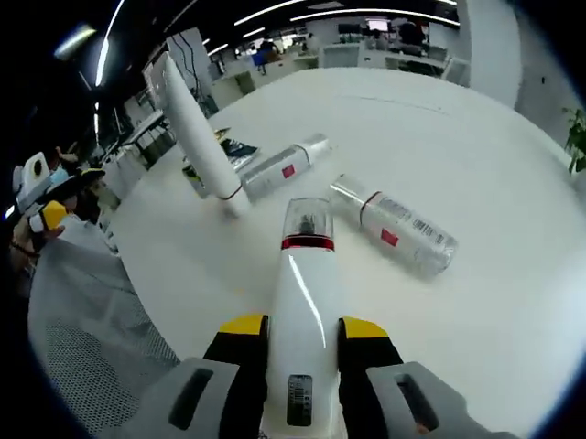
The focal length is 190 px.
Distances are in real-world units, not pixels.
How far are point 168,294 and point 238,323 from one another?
0.148 m

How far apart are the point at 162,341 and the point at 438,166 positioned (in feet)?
1.273

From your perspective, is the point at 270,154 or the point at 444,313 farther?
the point at 270,154

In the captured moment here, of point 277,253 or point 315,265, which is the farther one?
point 277,253

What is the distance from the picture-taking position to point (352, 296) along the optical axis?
5.48 inches

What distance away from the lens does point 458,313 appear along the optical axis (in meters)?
0.107

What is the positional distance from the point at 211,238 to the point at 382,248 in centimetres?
18.1

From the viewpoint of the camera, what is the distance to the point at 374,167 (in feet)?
0.714

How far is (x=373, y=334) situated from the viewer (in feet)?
0.272

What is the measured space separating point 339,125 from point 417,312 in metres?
0.302

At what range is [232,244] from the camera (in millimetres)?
193

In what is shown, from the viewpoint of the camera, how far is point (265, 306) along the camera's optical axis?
0.148 metres

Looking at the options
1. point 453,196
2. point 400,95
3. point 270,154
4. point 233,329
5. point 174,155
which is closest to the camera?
point 233,329

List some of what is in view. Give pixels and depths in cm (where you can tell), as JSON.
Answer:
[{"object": "tall white tube", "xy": [197, 128], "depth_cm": 12.4}, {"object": "white spray bottle", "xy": [302, 302], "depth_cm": 9.7}, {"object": "barcode", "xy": [428, 230], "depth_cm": 12.3}, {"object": "white round table", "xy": [513, 302]}]

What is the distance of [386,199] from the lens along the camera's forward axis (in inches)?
5.82

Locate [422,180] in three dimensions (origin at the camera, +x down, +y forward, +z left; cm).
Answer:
(-5.6, 19.2, -13.9)

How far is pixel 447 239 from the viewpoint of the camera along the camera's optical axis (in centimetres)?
11.5

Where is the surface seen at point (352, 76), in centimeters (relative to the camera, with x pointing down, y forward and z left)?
(-58.9, 55.9, -18.9)
